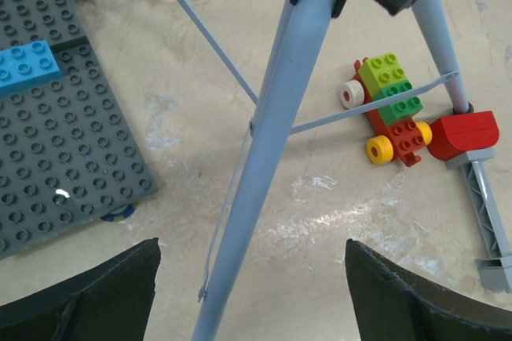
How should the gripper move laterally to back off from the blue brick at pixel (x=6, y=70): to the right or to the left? Right
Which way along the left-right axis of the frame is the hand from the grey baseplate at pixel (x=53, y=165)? Right
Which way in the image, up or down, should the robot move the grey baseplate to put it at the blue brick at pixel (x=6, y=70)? Up
